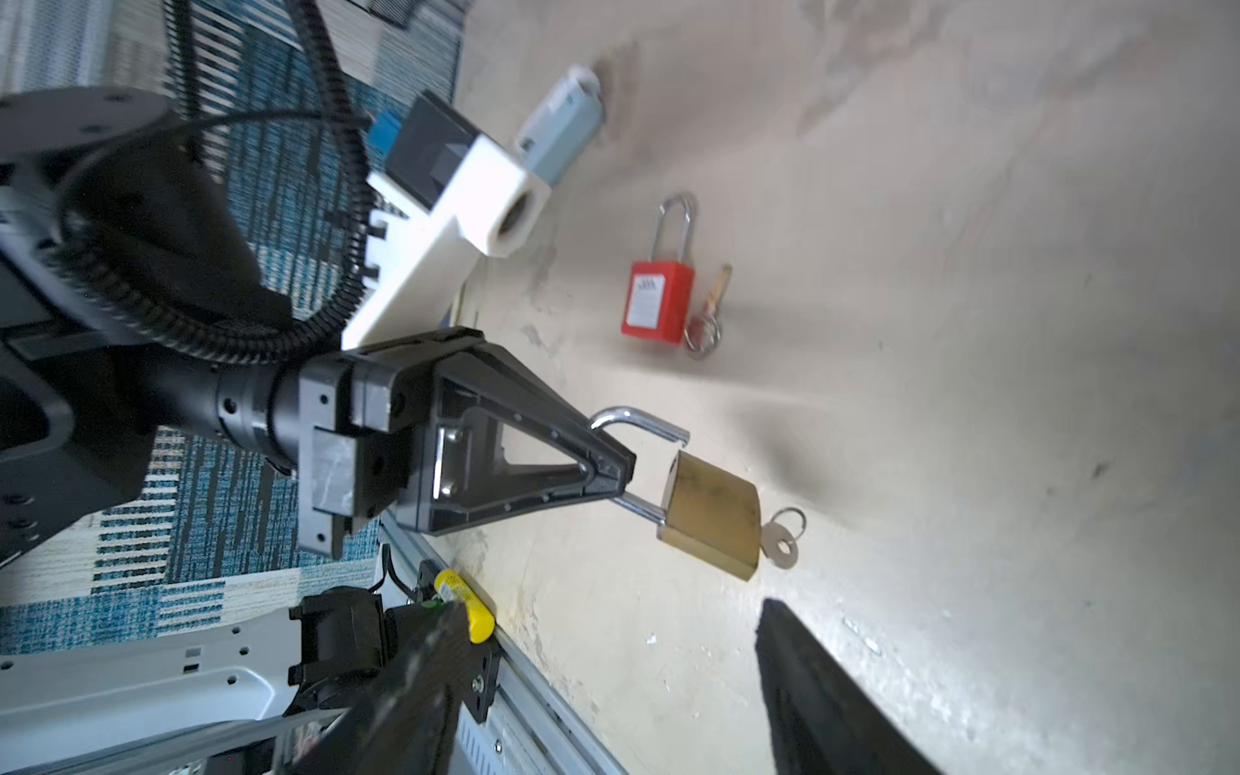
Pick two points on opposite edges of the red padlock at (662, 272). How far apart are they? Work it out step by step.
True span ≈ 9.9 cm
Edge pixels: (650, 339), (677, 194)
Span in pixels = √((677 − 650)² + (339 − 194)²) = 147 px
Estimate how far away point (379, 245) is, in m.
0.159
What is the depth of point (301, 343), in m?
0.168
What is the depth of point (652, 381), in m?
0.293
